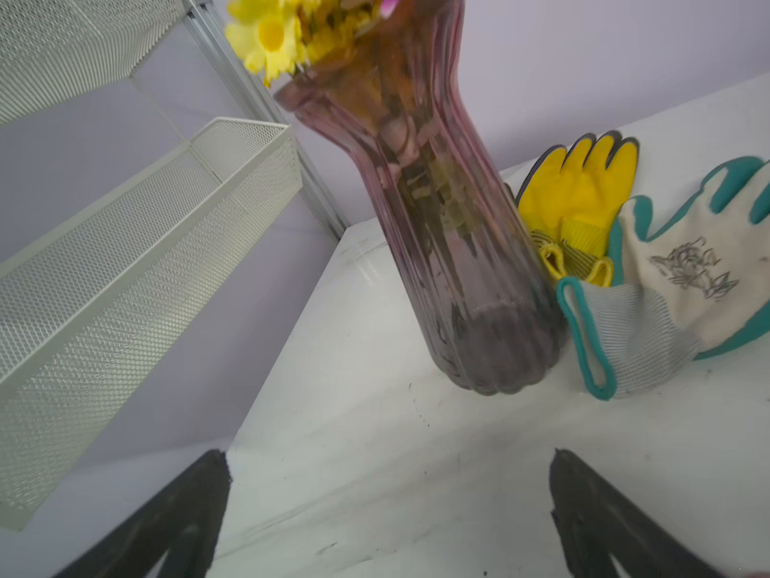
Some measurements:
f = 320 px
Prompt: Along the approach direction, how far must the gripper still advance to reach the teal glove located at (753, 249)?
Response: 11.8 centimeters

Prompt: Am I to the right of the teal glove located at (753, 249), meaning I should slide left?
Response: no

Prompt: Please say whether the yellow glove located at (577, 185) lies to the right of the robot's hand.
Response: yes

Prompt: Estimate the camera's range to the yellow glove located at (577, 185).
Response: 31.3 centimeters

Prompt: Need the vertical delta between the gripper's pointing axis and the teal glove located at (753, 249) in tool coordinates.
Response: 1.9 centimeters up

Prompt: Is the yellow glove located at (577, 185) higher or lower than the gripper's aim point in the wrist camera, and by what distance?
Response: 2.6 centimeters up

